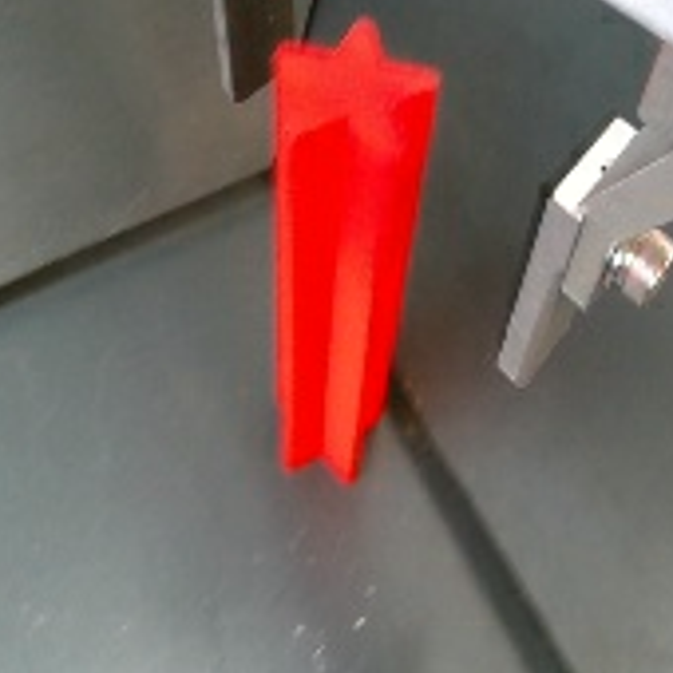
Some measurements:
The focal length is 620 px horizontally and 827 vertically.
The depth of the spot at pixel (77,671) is 16.7 centimetres.
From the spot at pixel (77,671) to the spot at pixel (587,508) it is 14.1 centimetres.
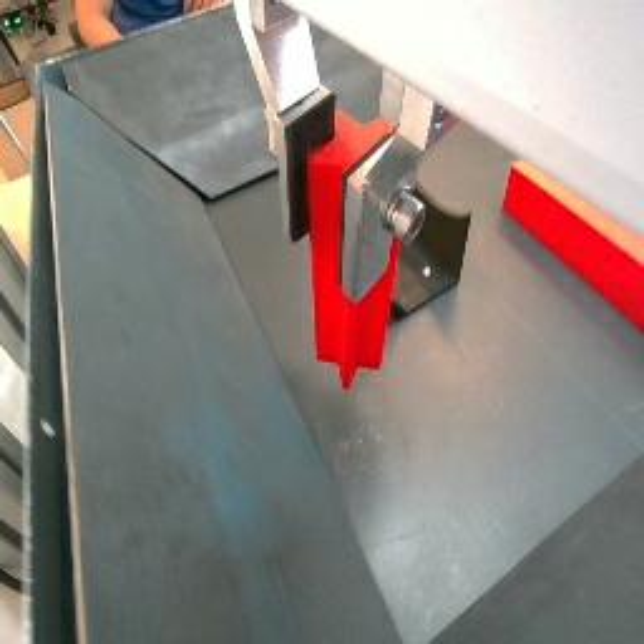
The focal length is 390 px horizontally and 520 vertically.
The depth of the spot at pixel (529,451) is 34.7 centimetres.
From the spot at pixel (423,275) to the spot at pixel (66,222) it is 36.6 centimetres.
